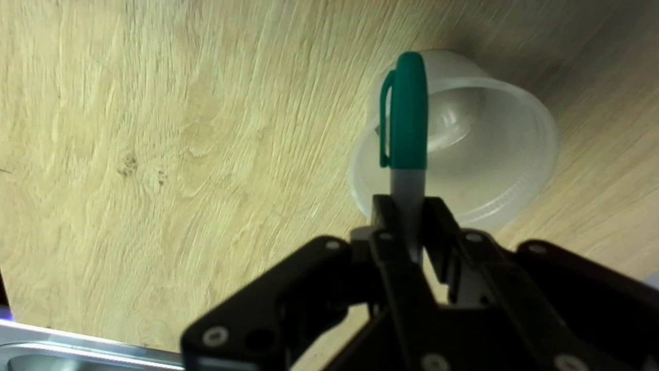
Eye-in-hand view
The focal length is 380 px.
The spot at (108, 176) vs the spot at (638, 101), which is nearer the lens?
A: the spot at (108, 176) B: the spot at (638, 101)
B

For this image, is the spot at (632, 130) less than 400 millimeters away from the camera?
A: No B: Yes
B

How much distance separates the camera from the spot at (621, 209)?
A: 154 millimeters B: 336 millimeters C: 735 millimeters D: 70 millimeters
B

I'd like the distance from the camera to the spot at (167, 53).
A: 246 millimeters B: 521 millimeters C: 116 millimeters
A

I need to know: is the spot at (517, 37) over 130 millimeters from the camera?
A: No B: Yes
B

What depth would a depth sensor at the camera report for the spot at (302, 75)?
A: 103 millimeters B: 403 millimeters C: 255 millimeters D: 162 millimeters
C

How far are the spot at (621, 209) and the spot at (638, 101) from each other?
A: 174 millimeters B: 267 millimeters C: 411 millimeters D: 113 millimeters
D

